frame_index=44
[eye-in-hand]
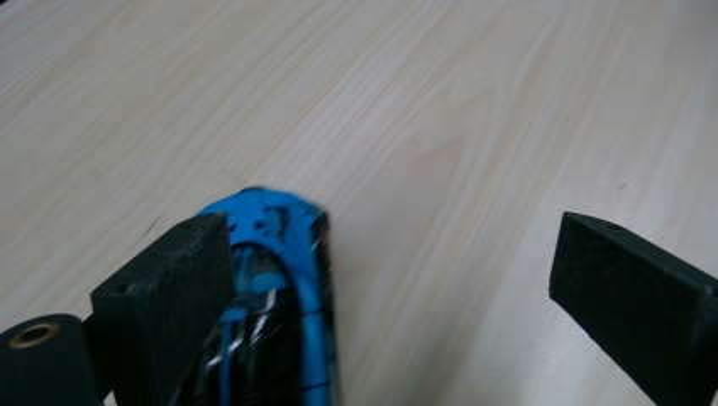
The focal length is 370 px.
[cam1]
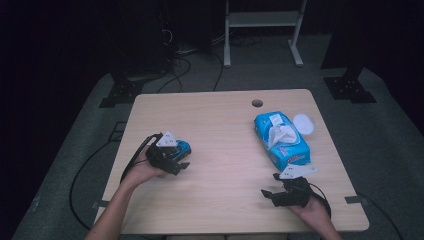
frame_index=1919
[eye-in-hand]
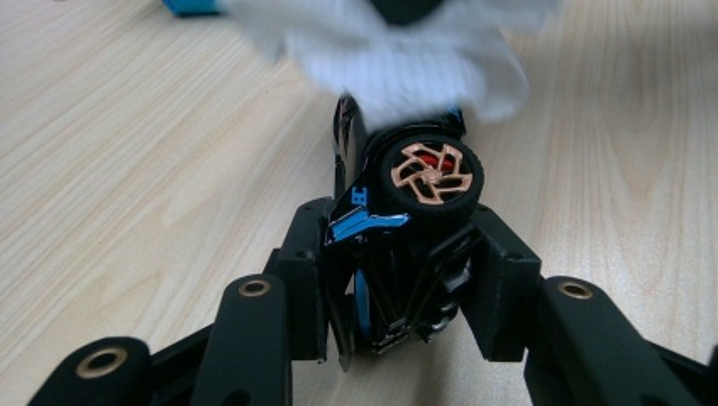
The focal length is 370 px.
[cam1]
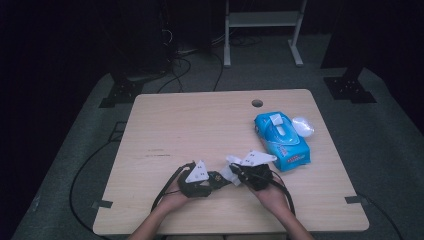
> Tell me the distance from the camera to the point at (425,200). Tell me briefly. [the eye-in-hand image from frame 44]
The point at (425,200) sits 0.178m from the camera.
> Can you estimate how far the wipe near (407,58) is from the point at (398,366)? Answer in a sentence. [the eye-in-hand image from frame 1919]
Taking depth into account, the point at (398,366) and the wipe near (407,58) are 0.092m apart.
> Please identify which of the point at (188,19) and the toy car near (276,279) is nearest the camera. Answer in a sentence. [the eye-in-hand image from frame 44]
The point at (188,19) and the toy car near (276,279) differ in depth, and the closer of them is the toy car near (276,279).
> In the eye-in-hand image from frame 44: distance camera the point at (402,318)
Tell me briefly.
The depth at the point at (402,318) is 0.155m.
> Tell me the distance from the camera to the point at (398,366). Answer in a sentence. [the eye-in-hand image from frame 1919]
Seen from the camera, the point at (398,366) lies at a depth of 0.115m.
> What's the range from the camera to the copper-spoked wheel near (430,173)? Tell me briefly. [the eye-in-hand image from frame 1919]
The depth of the copper-spoked wheel near (430,173) is 0.074m.
